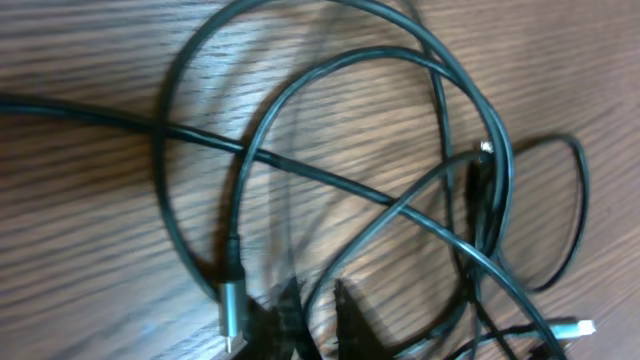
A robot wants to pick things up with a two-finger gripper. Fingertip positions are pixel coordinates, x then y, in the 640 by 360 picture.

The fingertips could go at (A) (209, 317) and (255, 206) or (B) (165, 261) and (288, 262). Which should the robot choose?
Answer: B

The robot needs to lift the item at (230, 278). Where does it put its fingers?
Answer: [[152, 267], [296, 260]]

